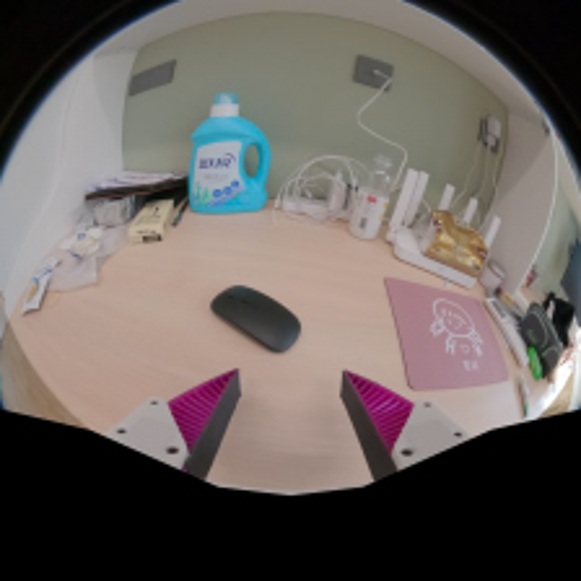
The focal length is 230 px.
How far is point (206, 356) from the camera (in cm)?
22.4
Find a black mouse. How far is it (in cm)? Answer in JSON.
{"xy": [255, 317], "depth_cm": 24.6}
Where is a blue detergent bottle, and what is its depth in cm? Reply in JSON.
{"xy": [229, 154], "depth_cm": 38.3}
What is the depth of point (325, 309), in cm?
29.9
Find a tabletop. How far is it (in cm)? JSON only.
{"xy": [130, 364], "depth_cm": 19.3}
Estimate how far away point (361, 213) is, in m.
0.42
